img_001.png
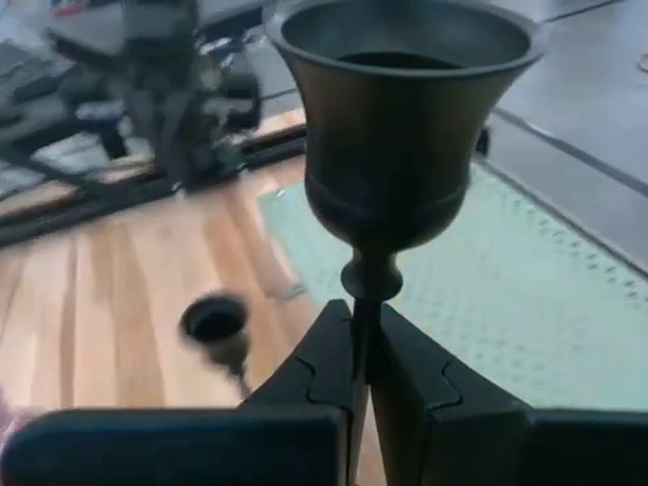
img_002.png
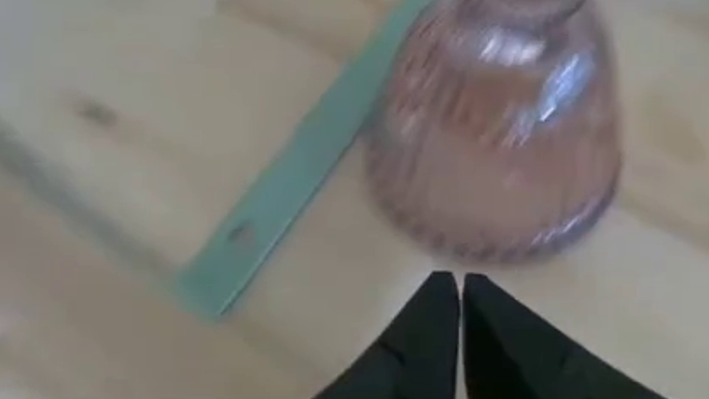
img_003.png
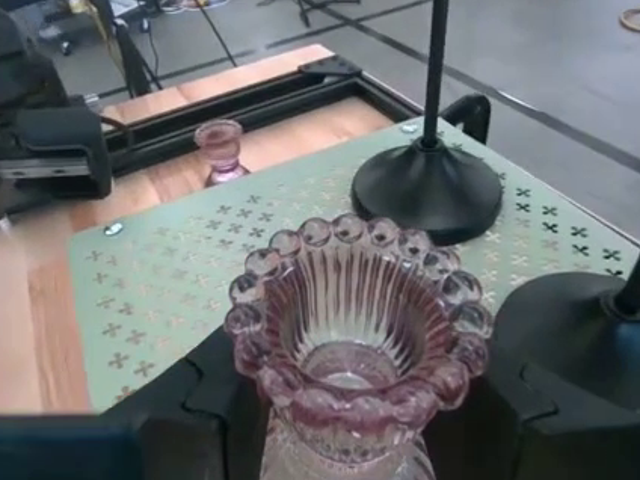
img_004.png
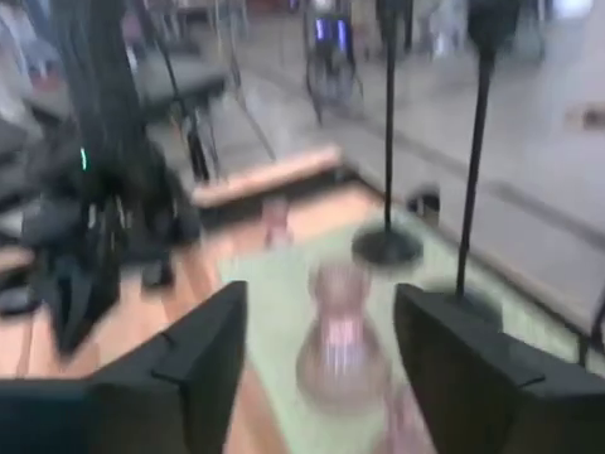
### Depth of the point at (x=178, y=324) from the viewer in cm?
7.7 cm.

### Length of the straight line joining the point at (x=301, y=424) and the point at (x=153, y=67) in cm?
109.5 cm.

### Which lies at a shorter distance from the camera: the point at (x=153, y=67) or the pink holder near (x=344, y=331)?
The pink holder near (x=344, y=331).

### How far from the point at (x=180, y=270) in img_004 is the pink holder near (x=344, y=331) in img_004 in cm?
43.0 cm.

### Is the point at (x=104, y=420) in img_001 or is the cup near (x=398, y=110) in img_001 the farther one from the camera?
The cup near (x=398, y=110) in img_001.

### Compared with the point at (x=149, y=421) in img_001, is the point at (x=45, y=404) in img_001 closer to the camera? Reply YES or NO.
NO.

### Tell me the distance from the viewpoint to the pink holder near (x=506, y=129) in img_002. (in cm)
12.5 cm.

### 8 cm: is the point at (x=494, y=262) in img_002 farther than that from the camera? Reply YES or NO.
YES.

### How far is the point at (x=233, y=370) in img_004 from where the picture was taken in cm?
8.9 cm.

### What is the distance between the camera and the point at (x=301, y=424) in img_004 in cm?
26.8 cm.

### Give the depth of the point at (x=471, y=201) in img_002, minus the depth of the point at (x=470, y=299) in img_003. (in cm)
5.3 cm.

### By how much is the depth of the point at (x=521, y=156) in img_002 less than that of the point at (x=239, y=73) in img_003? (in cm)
54.3 cm.

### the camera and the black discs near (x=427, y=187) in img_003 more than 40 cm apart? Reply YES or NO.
NO.

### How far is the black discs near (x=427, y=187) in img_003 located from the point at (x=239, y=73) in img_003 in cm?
52.7 cm.

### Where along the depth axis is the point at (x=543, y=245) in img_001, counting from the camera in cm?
34.7 cm.

